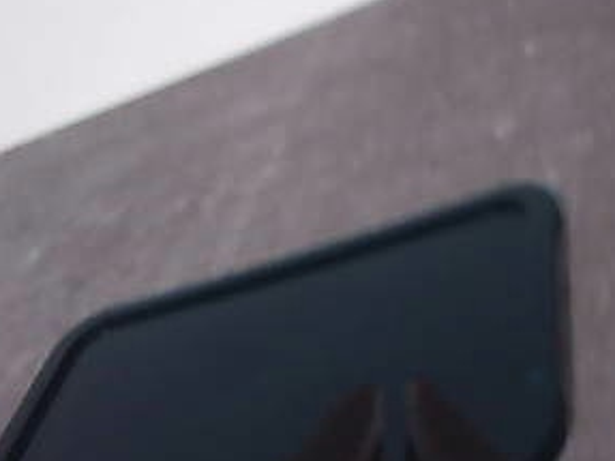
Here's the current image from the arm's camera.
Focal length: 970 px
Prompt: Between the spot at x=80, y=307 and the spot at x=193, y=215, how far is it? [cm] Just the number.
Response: 8.2

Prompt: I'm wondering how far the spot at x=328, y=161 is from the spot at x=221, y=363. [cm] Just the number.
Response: 16.2

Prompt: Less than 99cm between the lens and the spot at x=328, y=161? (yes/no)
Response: yes

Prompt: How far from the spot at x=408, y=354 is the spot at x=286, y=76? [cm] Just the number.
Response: 36.6

